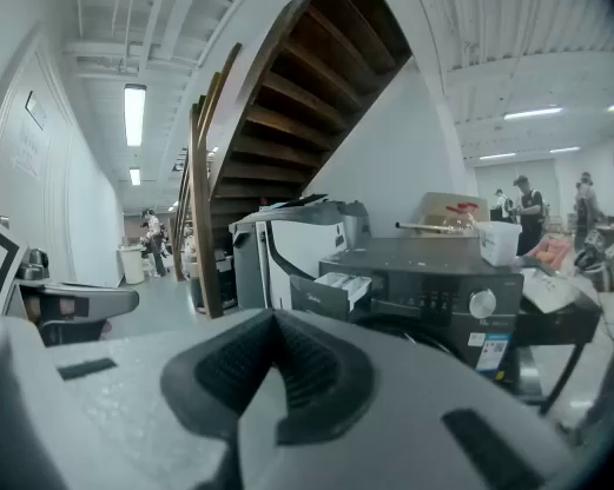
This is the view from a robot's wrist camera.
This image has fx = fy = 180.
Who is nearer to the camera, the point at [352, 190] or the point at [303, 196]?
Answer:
The point at [352, 190] is closer to the camera.
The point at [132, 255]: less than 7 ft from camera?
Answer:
No
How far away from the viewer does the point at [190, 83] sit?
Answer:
I'd estimate 3.5 ft.
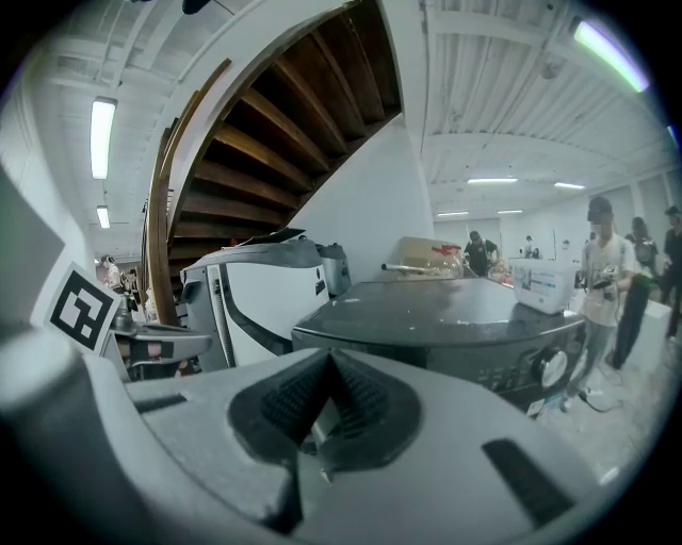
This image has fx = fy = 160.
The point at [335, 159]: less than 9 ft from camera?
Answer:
Yes
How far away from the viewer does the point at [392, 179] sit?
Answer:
I'd estimate 4.9 ft.
